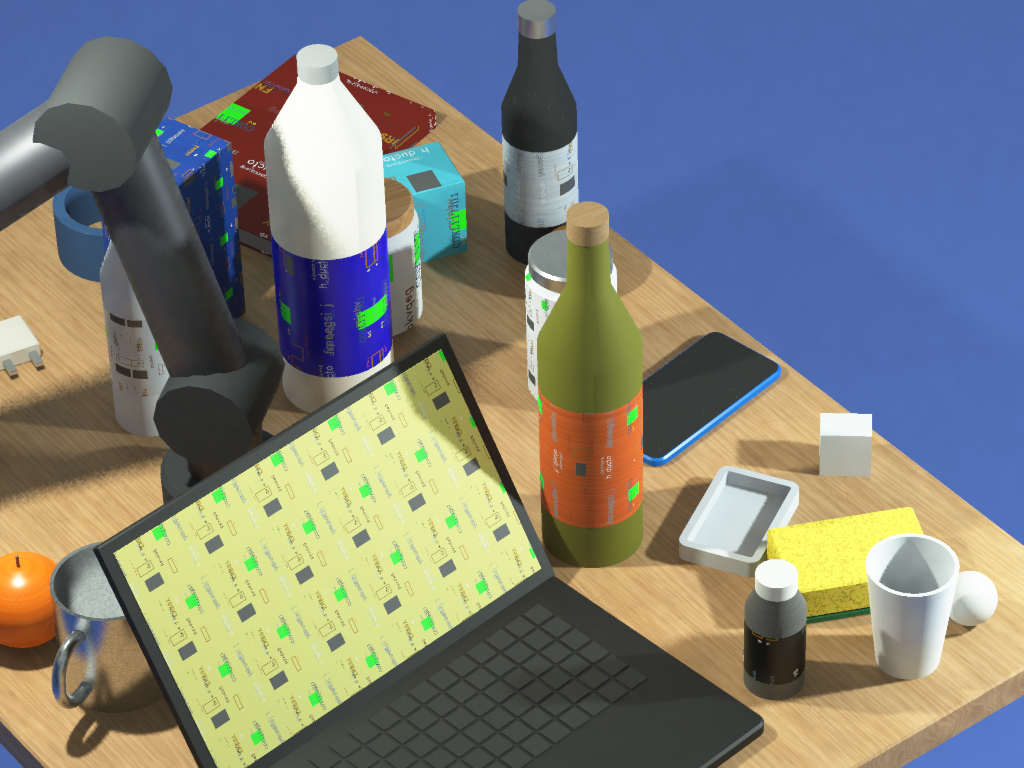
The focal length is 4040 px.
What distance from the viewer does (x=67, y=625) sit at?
9.356 ft

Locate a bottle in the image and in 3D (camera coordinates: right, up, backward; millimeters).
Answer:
(775,632), at (185, -175, -2843)

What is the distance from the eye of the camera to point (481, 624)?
2.936 m

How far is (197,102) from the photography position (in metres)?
5.018

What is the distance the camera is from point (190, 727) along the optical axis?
9.170 ft

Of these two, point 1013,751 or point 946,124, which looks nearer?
point 1013,751

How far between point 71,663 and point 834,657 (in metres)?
0.547

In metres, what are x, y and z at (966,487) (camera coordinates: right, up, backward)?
(0.498, -0.113, -4.430)

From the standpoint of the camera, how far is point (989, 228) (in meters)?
4.784

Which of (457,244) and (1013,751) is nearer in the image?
(457,244)

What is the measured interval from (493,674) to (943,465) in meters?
1.643

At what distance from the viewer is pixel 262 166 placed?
3.359 meters

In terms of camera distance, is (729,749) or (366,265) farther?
(366,265)

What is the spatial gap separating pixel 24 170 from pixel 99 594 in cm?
31.8

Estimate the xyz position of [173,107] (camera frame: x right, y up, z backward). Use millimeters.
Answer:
(-419, 343, -5011)

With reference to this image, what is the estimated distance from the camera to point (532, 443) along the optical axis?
10.196ft

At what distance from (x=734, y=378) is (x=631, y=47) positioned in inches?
78.04

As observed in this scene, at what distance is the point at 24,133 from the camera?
111.78 inches
